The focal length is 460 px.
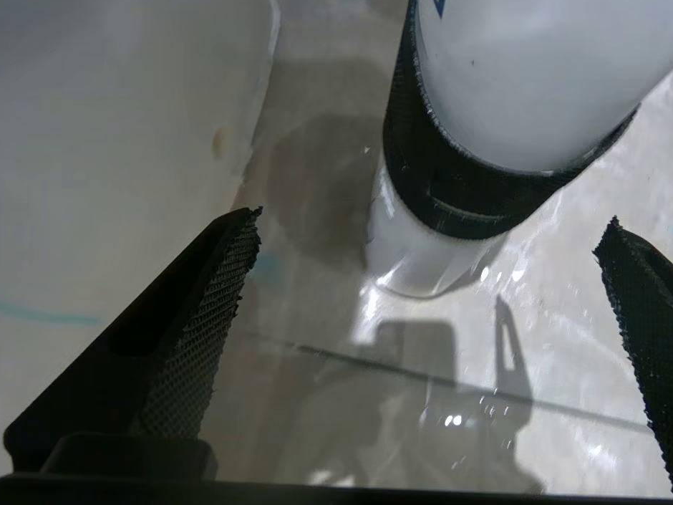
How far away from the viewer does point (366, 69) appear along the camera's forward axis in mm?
321

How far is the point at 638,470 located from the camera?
0.20 metres

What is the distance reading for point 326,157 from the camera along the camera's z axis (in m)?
0.29

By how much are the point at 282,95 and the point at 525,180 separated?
245mm

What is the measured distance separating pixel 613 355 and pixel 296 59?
27.1cm

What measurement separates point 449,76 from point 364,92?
0.786 feet

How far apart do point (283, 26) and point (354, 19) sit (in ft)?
0.17

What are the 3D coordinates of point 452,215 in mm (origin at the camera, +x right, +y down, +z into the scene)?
(32, -10, 124)

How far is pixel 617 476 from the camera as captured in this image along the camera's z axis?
19.5 centimetres

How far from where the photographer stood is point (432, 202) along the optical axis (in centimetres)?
12.3

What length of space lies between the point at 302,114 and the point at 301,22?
76mm

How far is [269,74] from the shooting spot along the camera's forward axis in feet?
1.04

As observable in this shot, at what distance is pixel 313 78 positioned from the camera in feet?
1.05

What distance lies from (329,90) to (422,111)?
0.755ft

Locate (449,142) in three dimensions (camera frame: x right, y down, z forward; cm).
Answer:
(2.5, -2.5, 10.0)

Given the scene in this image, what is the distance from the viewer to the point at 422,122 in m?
0.10

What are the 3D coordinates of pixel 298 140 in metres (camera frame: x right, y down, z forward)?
(-0.024, -0.073, 0.300)

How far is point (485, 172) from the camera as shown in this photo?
10.2cm
